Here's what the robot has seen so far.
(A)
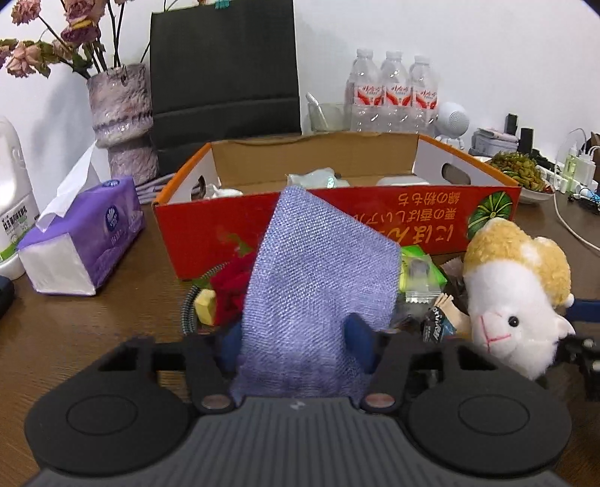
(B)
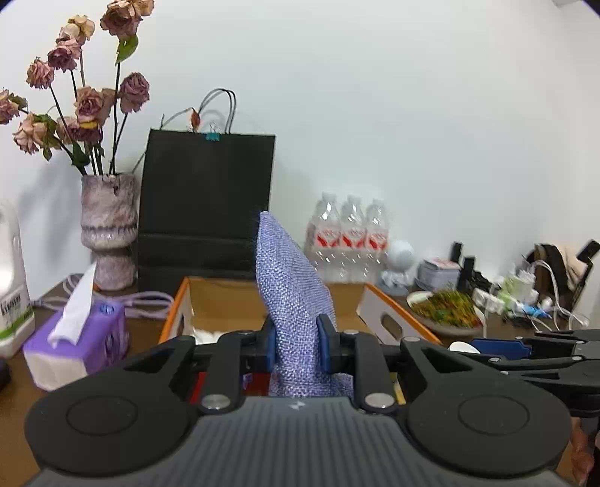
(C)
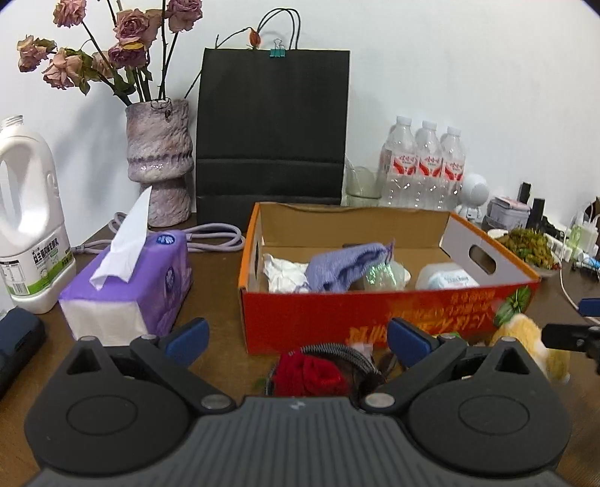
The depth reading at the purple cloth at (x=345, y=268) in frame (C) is 26.5 cm.
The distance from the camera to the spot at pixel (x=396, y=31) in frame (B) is 56.4 cm.
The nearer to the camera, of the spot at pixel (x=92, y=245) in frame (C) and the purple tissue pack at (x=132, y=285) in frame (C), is the purple tissue pack at (x=132, y=285) in frame (C).
